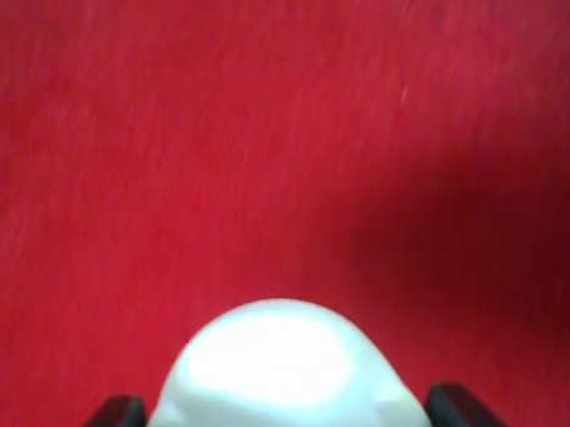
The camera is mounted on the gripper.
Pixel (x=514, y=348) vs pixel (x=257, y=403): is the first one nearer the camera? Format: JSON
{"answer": false}
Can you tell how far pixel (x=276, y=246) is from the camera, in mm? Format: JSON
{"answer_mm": 240}
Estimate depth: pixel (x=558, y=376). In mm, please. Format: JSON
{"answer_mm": 227}
